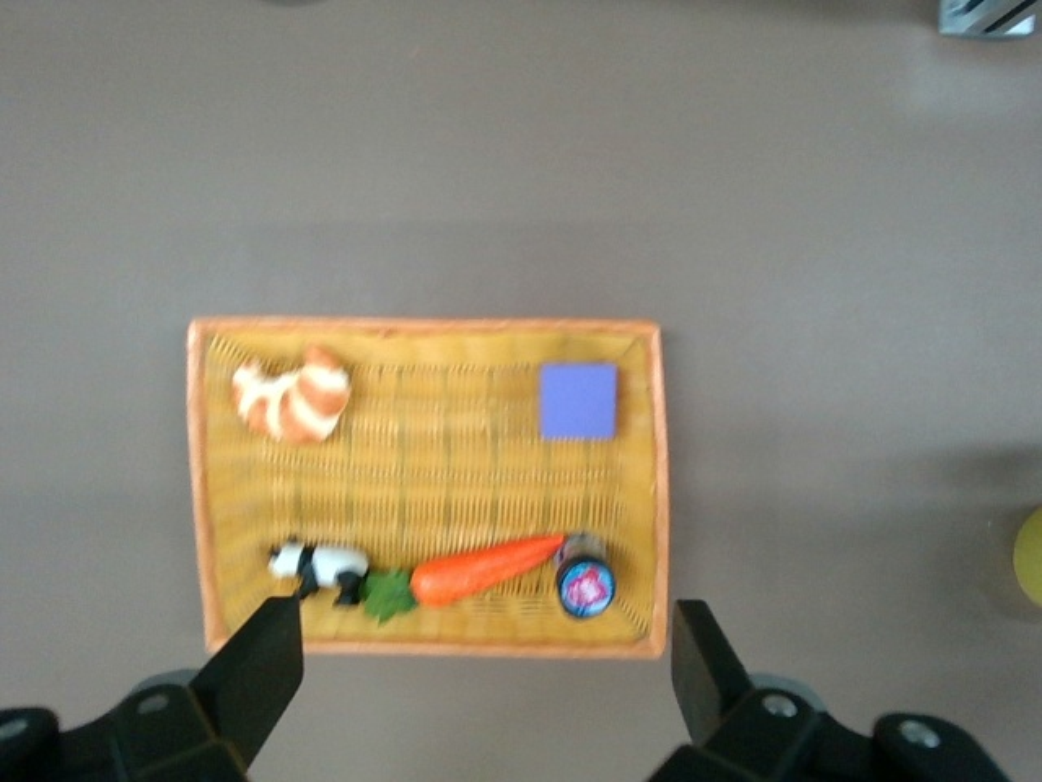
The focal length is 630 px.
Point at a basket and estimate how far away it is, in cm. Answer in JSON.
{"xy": [435, 465], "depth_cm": 58.5}
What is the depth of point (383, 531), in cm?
58.8
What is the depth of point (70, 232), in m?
0.582
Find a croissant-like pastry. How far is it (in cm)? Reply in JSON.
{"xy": [295, 408], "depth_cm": 53.5}
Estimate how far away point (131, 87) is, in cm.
57.6
